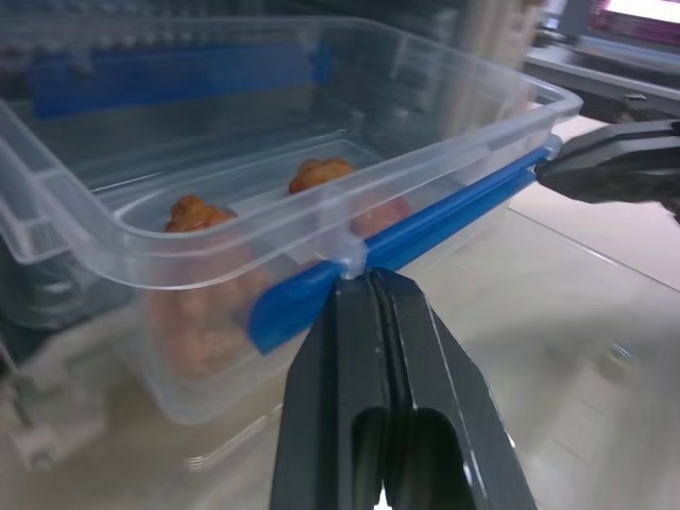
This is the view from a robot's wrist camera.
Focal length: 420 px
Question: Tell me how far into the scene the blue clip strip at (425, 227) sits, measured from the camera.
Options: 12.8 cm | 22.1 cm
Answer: 12.8 cm

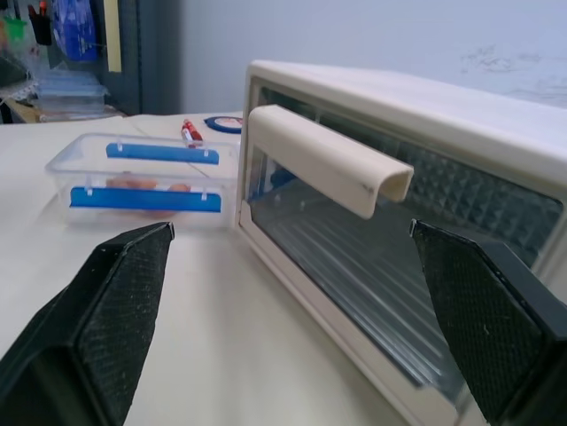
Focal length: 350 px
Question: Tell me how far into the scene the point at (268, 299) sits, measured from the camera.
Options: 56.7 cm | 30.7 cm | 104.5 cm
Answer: 30.7 cm

